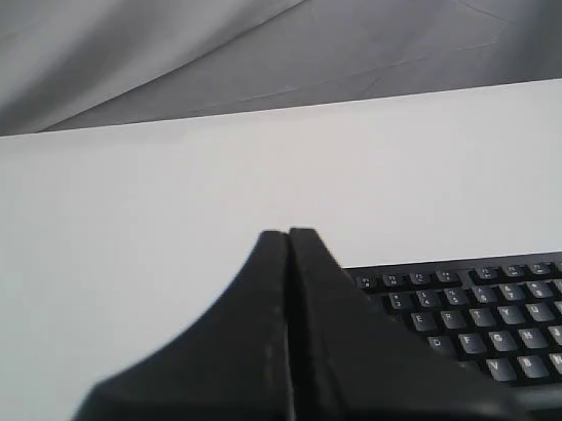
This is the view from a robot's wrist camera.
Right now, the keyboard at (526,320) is 26.3 cm from the gripper tips.
